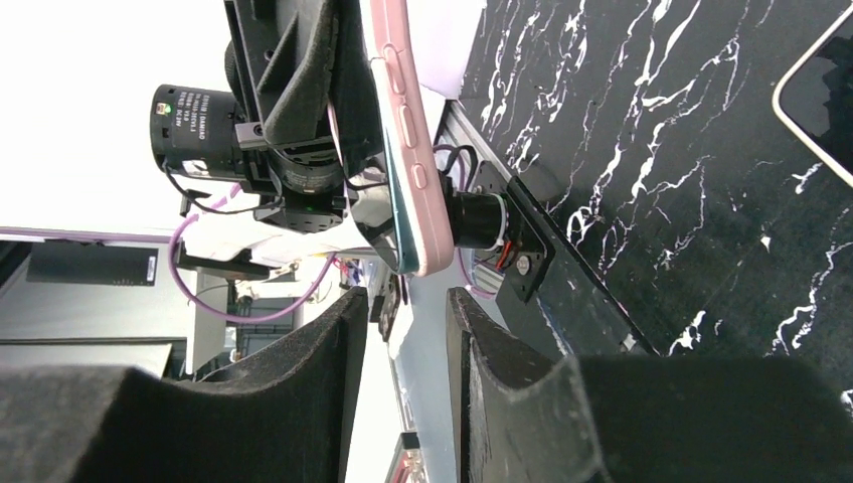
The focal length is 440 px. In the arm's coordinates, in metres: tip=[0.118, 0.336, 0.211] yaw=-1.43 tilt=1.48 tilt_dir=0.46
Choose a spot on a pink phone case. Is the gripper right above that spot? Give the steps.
Pink phone case: at (392, 65)
Where the gripper would land: (801, 322)
Error right in the picture ≈ 0.057 m (as if seen from straight overhead; perspective puts the point's pixel left of the landing spot)
Error up in the picture ≈ 0.044 m
Picture right, in the arm's axes = (cos(yaw), sin(yaw)) = (cos(-1.43), sin(-1.43)) = (0.140, -0.990)
Picture up, in the arm's axes = (-sin(yaw), cos(yaw)) = (0.990, 0.140)
Move = error right × picture right + error up × picture up = 0.057 × (0.140, -0.990) + 0.044 × (0.990, 0.140) = (0.052, -0.050) m
Goal = tip + move = (0.118, 0.336) + (0.052, -0.050) = (0.170, 0.286) m
Distance to move = √(0.052² + (-0.050)²) = 0.072 m
Lined up (within 0.02 m)? 0.072 ≥ 0.02, so no
